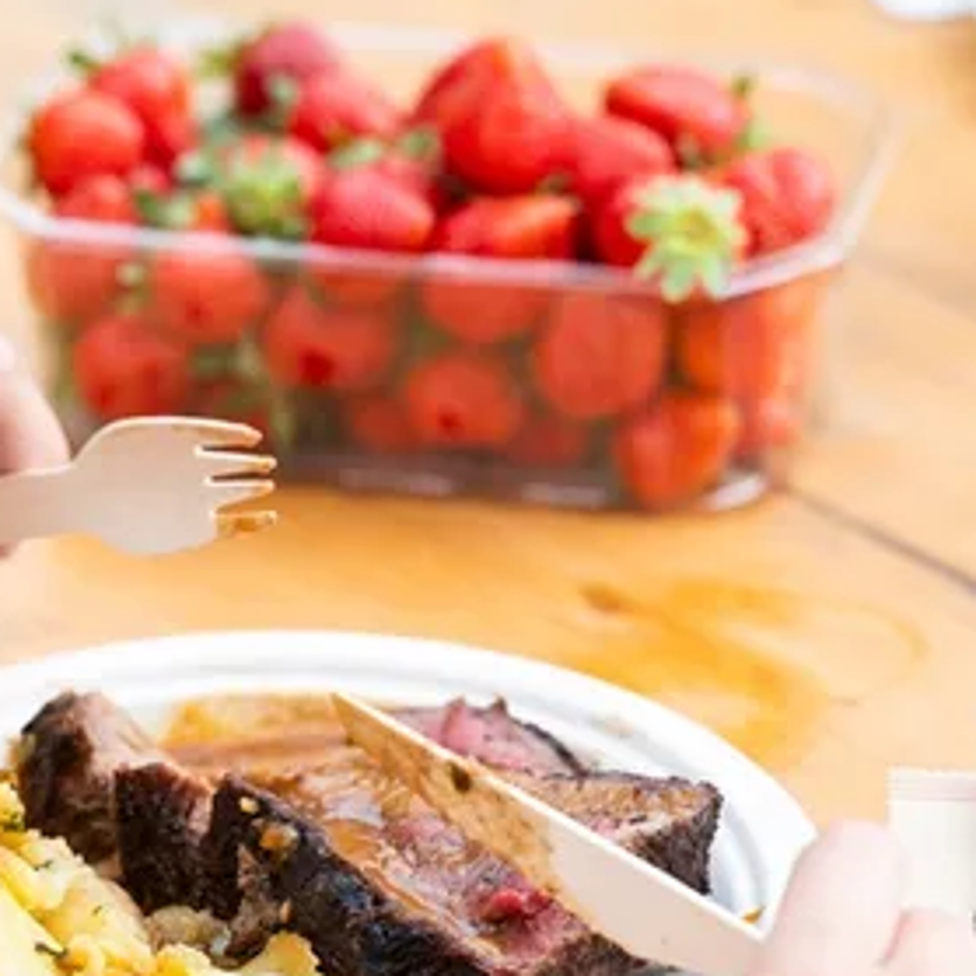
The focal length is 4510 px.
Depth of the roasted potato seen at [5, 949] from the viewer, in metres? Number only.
0.818
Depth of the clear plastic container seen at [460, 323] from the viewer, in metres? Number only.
1.041
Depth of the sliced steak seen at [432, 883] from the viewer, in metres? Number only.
0.843
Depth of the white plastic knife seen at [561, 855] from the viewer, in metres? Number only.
0.789
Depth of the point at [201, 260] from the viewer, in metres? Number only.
1.050
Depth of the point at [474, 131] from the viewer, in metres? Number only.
1.064
